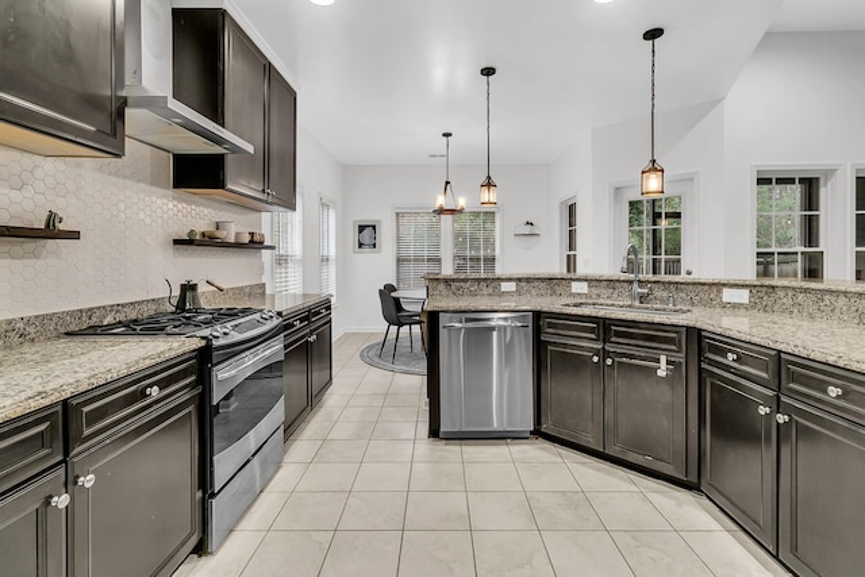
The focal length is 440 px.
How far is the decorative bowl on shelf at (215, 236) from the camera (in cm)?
288.0
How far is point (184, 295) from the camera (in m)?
2.499
